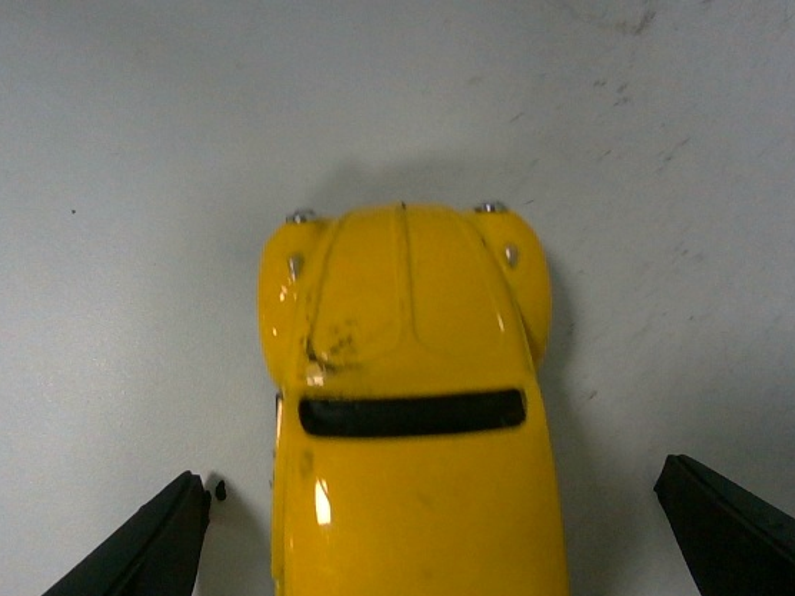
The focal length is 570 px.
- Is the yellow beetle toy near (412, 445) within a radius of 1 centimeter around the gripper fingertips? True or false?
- false
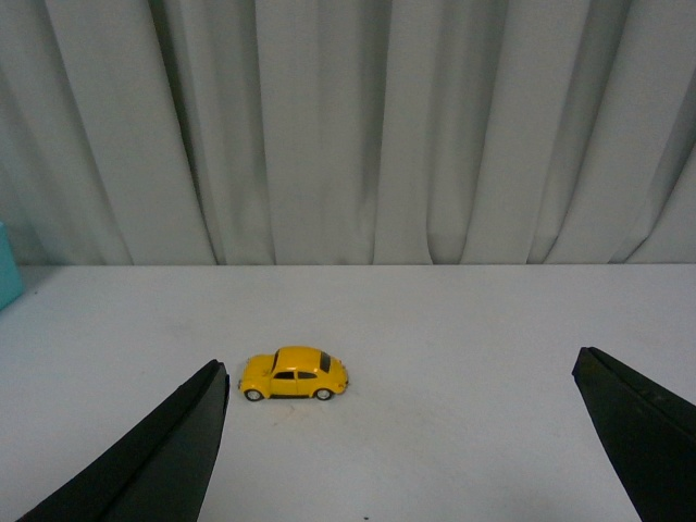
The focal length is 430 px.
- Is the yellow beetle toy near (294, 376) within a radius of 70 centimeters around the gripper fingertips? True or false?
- true
